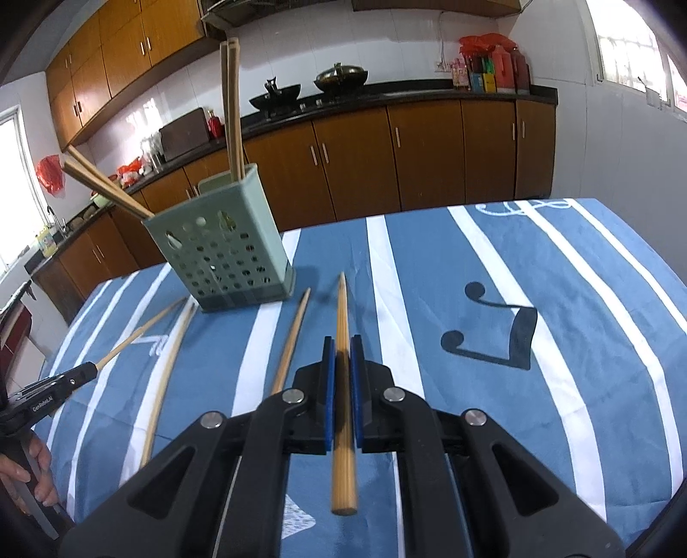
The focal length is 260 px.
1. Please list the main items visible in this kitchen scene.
The scene contains chopsticks, a perforated basket, a striped tablecloth, wooden cabinets, pans, a countertop and parts of a gripper.
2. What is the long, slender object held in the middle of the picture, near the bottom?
It is a wooden chopstick.
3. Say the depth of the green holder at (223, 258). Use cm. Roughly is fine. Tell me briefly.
In this image, the depth of the green holder at (223, 258) is roughly 25 cm.
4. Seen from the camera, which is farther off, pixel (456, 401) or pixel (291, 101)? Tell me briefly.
Of the two, pixel (456, 401) and pixel (291, 101), the farther is pixel (291, 101).
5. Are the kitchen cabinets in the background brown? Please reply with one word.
Yes
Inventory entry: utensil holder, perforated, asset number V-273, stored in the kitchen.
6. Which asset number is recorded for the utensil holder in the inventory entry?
The recorded asset number is V-273.
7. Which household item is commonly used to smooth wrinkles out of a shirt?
A clothes iron
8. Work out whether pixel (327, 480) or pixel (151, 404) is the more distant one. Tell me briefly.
Of pixel (327, 480) and pixel (151, 404), the more distant from the viewpoint is pixel (151, 404).
